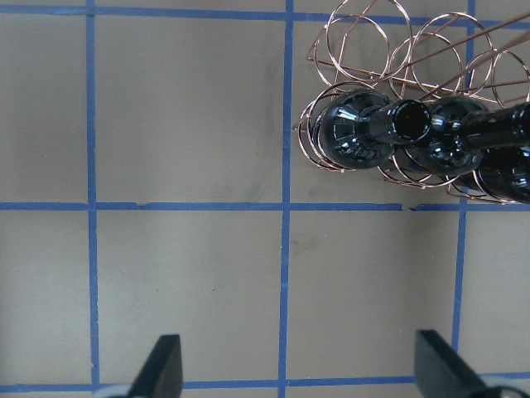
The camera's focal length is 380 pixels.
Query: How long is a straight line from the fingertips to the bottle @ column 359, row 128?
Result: 0.202 m.
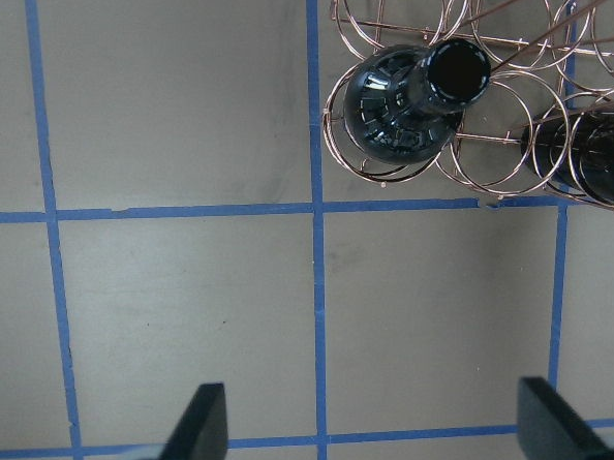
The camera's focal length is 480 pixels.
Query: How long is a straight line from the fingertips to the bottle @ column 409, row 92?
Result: 0.137 m.
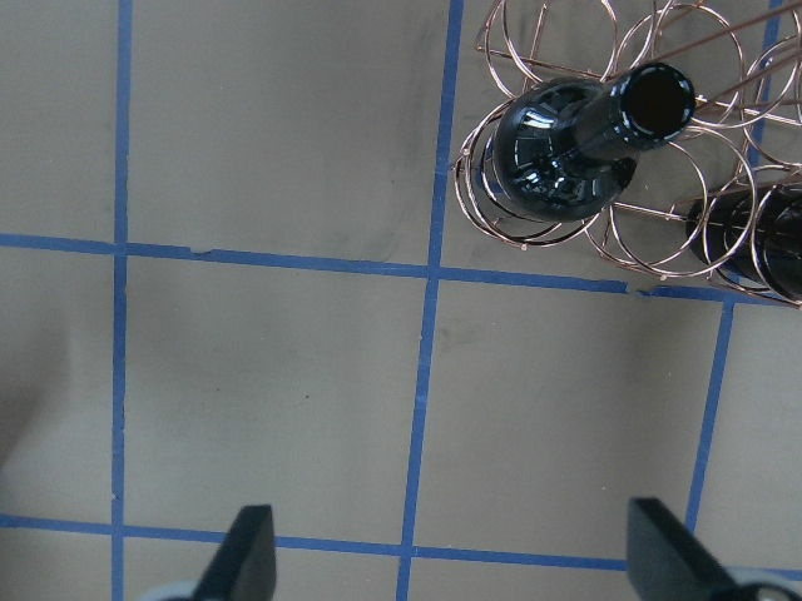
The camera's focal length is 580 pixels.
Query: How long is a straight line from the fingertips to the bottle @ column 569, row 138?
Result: 0.169 m.
